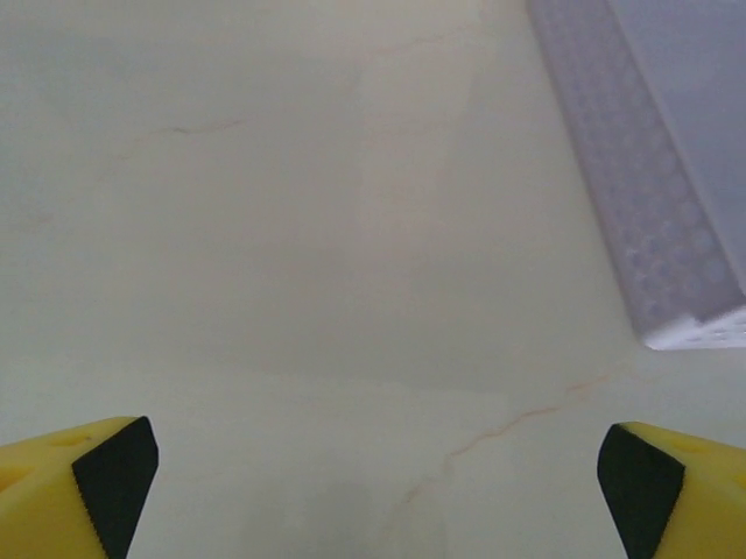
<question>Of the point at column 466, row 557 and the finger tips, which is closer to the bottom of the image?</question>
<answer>The point at column 466, row 557.</answer>
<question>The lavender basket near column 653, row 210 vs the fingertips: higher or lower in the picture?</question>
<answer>Higher.</answer>
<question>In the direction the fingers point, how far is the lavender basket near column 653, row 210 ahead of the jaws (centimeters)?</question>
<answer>15.2 cm.</answer>
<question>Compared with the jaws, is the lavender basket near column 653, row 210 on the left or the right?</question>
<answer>Right.</answer>
